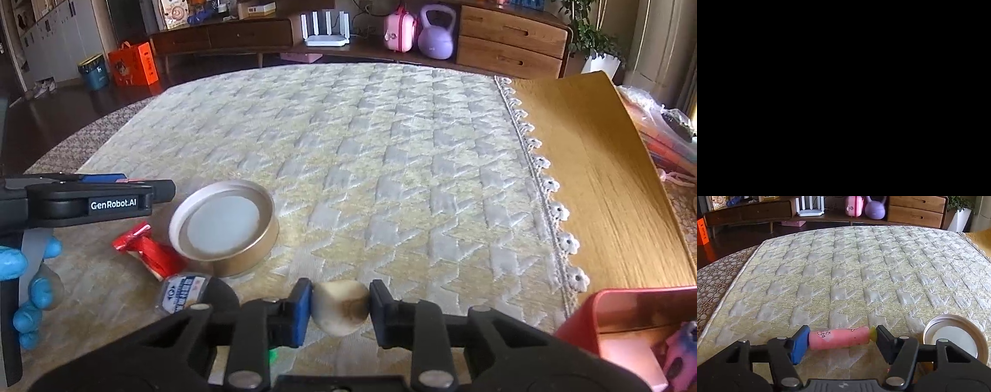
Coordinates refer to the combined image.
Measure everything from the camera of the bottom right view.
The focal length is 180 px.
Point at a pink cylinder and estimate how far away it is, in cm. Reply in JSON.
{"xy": [838, 338], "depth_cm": 13.4}
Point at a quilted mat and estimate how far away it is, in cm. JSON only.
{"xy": [868, 270], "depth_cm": 26.7}
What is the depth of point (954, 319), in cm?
16.1
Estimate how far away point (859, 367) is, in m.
0.148
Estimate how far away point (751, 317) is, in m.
0.191
